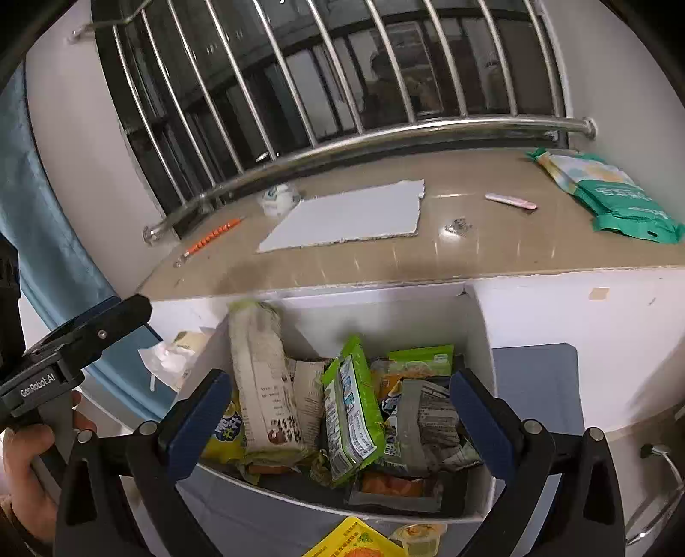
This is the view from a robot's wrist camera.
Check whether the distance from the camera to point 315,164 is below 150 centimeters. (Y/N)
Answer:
Y
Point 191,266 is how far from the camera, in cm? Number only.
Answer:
51.4
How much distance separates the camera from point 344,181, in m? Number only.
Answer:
0.587
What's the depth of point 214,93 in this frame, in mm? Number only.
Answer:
537
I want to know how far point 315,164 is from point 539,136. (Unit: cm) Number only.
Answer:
69.4
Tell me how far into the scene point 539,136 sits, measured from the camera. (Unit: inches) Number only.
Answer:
18.9
